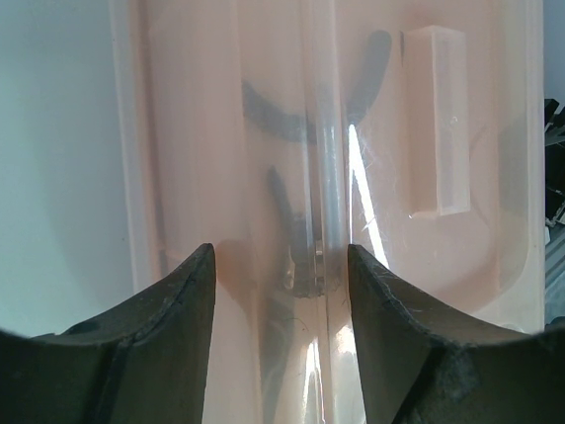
Looking through the camera, pixel x=314, y=280 is about 0.149 m away.
Looking through the camera, pixel x=146, y=195 is about 0.300 m away.
Looking through the camera, pixel x=190, y=270 is about 0.115 m away.
Looking through the camera, pixel x=320, y=238 is about 0.150 m away.
Looking through the camera, pixel x=10, y=375 is about 0.041 m away.
Looking through the camera, pixel x=425, y=150 is about 0.180 m away.
